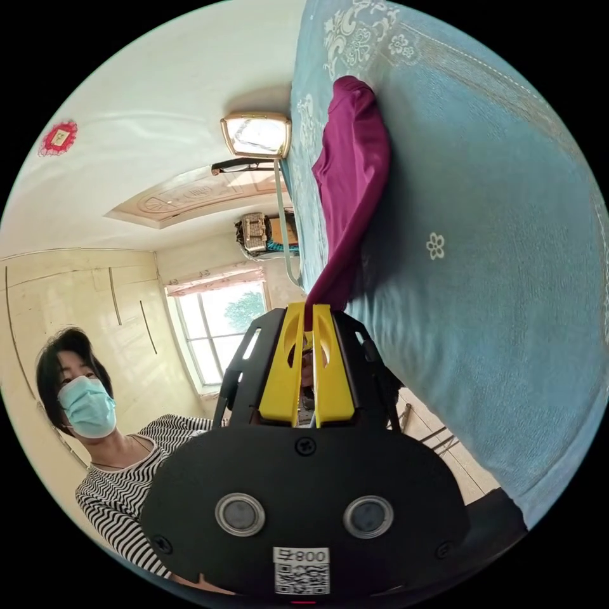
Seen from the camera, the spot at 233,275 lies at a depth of 419 centimeters.
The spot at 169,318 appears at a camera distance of 426 centimeters.
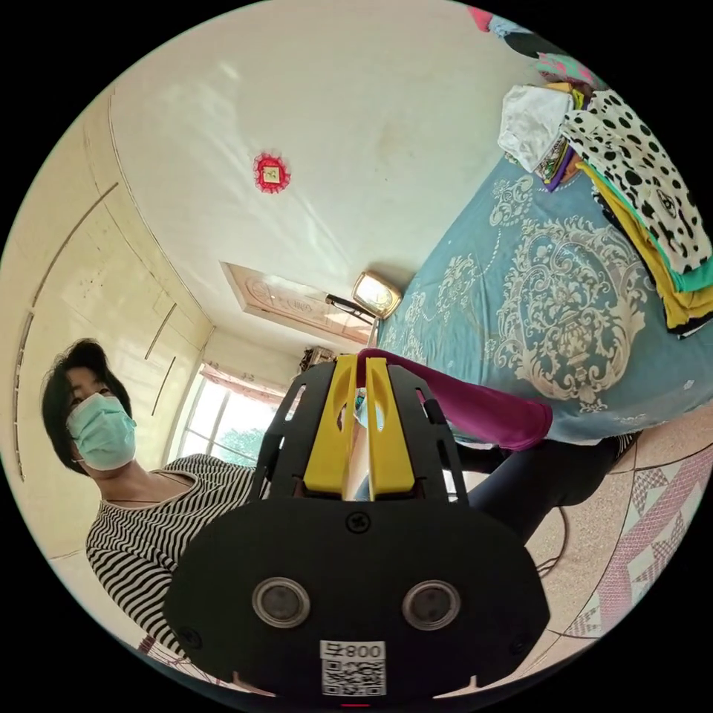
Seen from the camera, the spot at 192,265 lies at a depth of 248 centimeters.
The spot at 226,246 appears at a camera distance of 201 centimeters.
